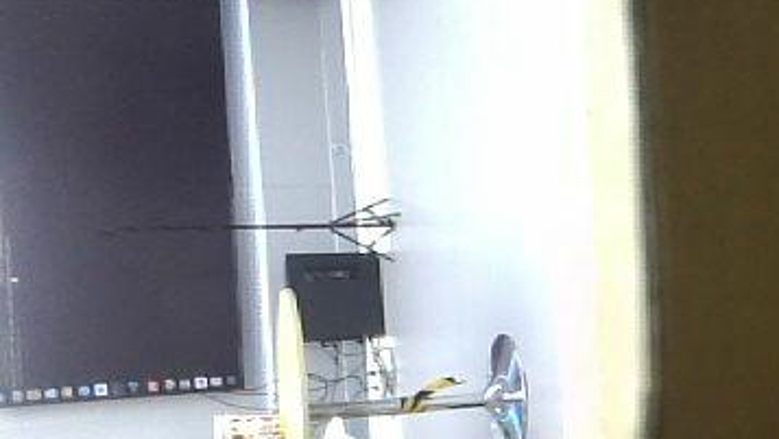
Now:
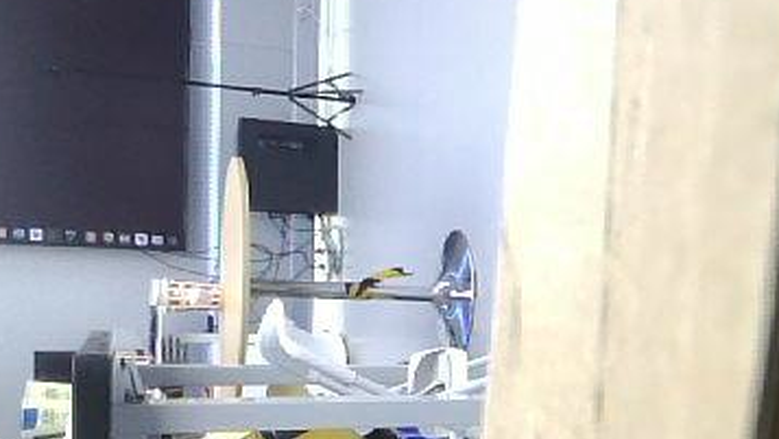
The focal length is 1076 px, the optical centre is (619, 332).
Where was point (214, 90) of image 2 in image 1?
[260, 231]
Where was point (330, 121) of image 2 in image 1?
[371, 246]
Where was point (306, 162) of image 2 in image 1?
[352, 289]
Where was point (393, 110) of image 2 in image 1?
[431, 229]
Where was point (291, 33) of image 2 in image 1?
[327, 169]
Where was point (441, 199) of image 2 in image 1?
[484, 308]
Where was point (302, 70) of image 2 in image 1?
[340, 203]
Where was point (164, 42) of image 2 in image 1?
[209, 192]
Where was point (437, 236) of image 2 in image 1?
[484, 343]
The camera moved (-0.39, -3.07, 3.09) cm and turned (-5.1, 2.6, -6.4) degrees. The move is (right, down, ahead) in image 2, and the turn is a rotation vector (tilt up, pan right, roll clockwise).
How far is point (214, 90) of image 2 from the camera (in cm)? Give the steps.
In image 1: (260, 231)
Lens distortion: small
Corrected for the turn = (260, 231) rotated by (5.1, -2.6, 6.4) degrees = (219, 87)
Parallax in x = 219 − 214 = 5 px, too small to triangulate
Depth by eye ≈ 518.3 cm
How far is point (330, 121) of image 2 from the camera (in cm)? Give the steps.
In image 1: (371, 246)
Lens distortion: small
Corrected for the turn = (371, 246) rotated by (5.1, -2.6, 6.4) degrees = (333, 117)
Parallax in y = 117 − 121 = -4 px, too small to triangulate
Depth by eye ≈ 536.9 cm
